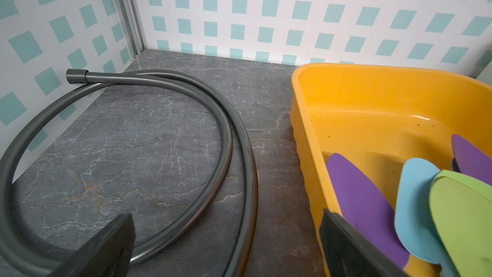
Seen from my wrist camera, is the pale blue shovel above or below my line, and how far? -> 0.07 meters down in the wrist view.
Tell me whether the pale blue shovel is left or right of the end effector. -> Confirmed: right.
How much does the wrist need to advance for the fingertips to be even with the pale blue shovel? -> Looks like 0.05 meters.
